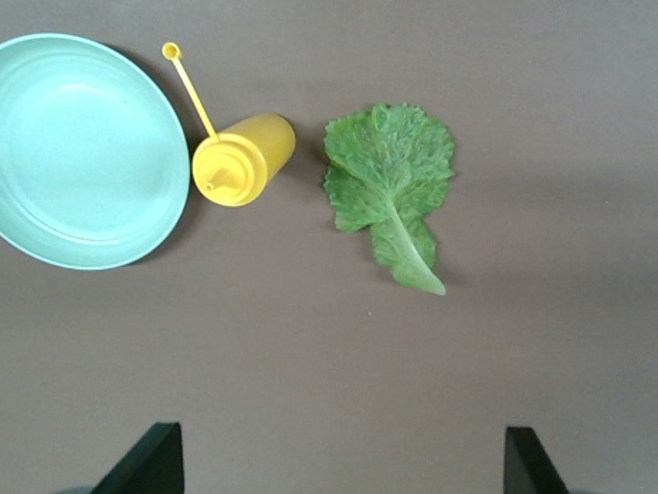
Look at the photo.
Q1. Would pulling the mint green plate at x=67, y=144 to the left bring it closer to the centre of the photo?
A. no
B. yes
A1. A

Q2. After mirroring the image left-to-right, is the mint green plate at x=67, y=144 on the left or right side?
A. right
B. left
A2. A

